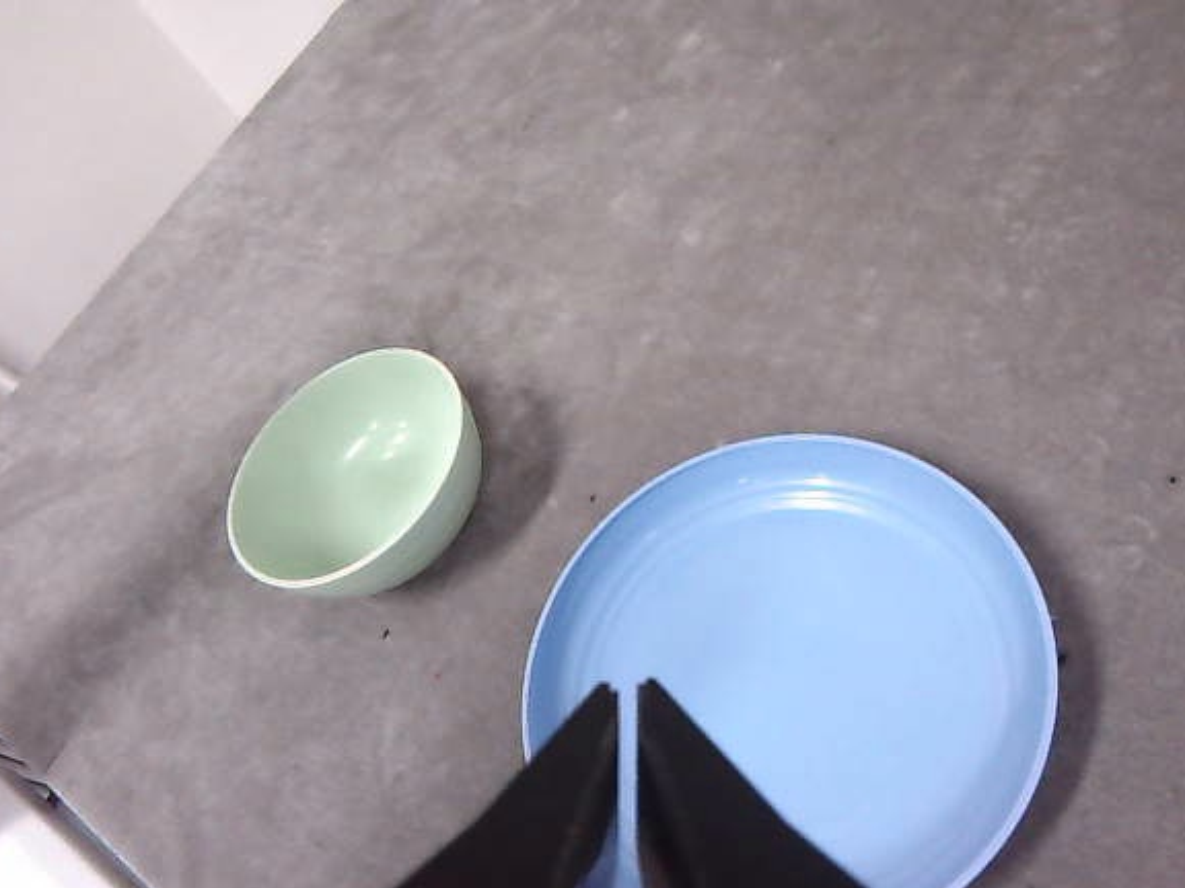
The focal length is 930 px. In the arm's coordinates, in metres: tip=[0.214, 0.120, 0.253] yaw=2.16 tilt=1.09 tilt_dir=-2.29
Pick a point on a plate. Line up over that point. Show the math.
Plate: at (828, 601)
Where the gripper would land: below the picture
Error right in the picture ≈ -0.015 m
Error up in the picture ≈ 0.138 m
Picture right, in the arm's axes = (cos(yaw), sin(yaw)) = (cos(2.16), sin(2.16)) = (-0.556, 0.831)
Picture up, in the arm's axes = (-sin(yaw), cos(yaw)) = (-0.831, -0.556)
Move = error right × picture right + error up × picture up = -0.015 × (-0.556, 0.831) + 0.138 × (-0.831, -0.556) = (-0.106, -0.089) m
Goal = tip + move = (0.214, 0.120) + (-0.106, -0.089) = (0.108, 0.031) m
Length of the move = √((-0.106)² + (-0.089)²) = 0.138 m
Already lined up (within 0.02 m)? 0.138 ≥ 0.02, so no
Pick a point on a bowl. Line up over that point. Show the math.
Bowl: at (356, 482)
Where the gripper would land: below the picture
Error right in the picture ≈ -0.256 m
Error up in the picture ≈ 0.261 m
Picture right, in the arm's axes = (cos(yaw), sin(yaw)) = (cos(2.16), sin(2.16)) = (-0.556, 0.831)
Picture up, in the arm's axes = (-sin(yaw), cos(yaw)) = (-0.831, -0.556)
Move = error right × picture right + error up × picture up = -0.256 × (-0.556, 0.831) + 0.261 × (-0.831, -0.556) = (-0.075, -0.358) m
Goal = tip + move = (0.214, 0.120) + (-0.075, -0.358) = (0.139, -0.238) m
Length of the move = √((-0.075)² + (-0.358)²) = 0.366 m
Already lined up (within 0.02 m)? 0.366 ≥ 0.02, so no
